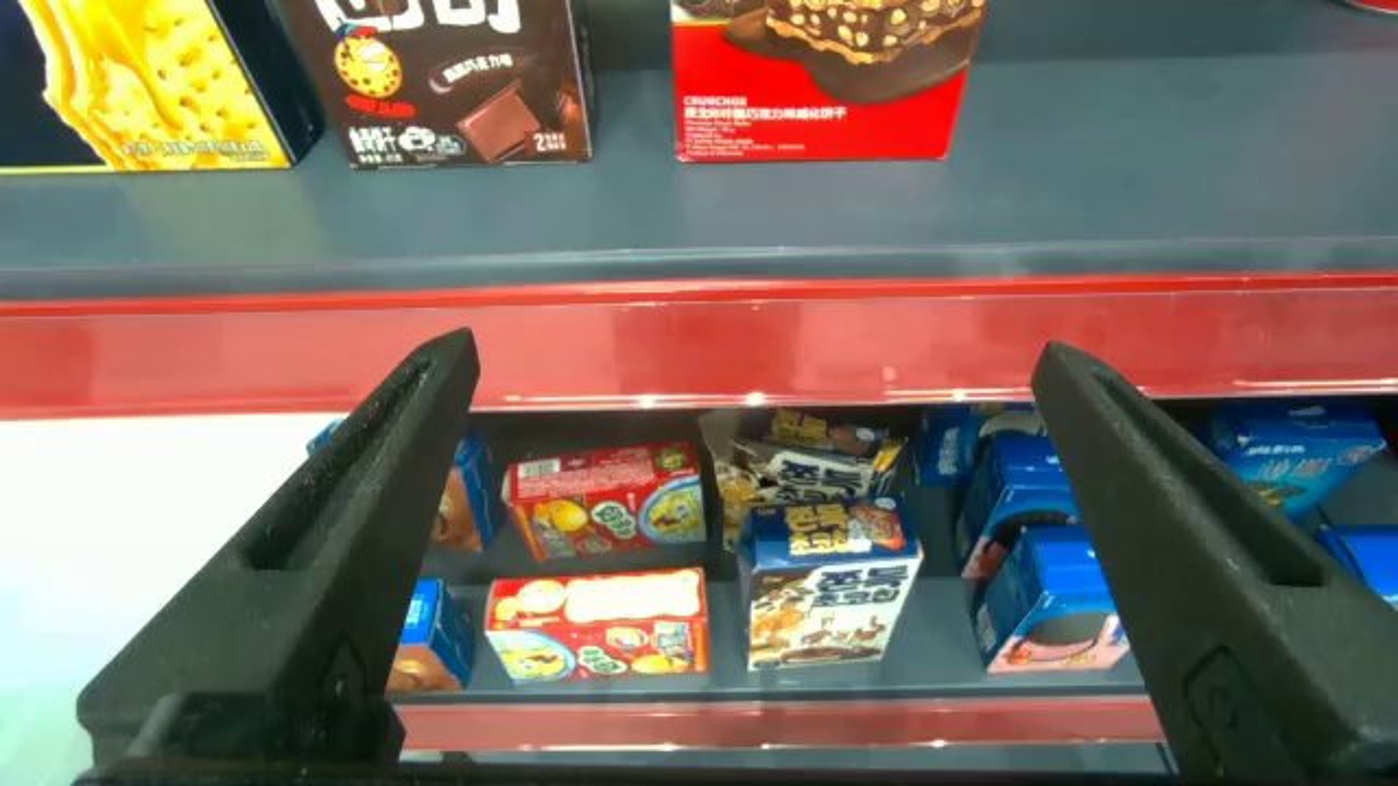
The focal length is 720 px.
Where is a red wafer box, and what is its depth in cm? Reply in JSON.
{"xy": [619, 623], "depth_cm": 46.9}
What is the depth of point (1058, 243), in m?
0.231
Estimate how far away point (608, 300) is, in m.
0.223
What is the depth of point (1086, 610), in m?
0.451
